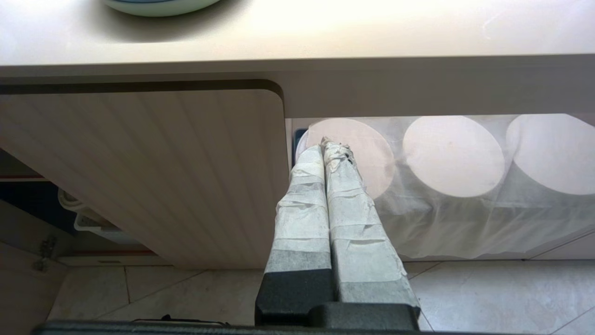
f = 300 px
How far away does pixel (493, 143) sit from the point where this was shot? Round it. 72 cm
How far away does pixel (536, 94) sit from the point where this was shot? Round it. 34 cm
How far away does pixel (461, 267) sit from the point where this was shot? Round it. 104 cm
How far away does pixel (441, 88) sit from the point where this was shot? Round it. 32 cm
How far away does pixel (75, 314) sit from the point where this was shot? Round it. 96 cm
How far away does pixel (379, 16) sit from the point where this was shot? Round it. 32 cm
